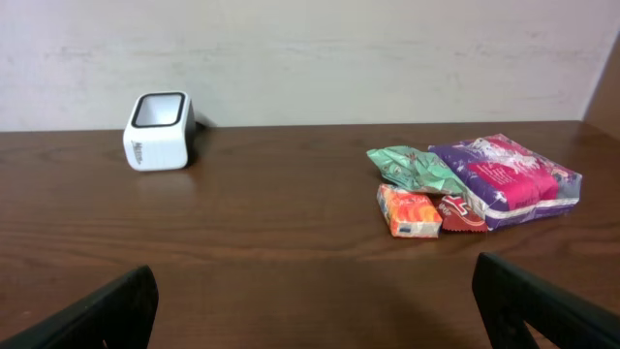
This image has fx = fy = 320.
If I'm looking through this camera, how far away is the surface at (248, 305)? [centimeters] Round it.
28

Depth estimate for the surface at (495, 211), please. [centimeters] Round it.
33

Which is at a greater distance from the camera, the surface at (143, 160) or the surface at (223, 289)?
surface at (143, 160)

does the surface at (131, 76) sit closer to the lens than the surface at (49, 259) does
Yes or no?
No

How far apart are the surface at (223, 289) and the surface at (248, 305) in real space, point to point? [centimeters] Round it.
3

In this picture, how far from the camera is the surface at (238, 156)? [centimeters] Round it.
51

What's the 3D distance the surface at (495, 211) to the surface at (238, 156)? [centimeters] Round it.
37

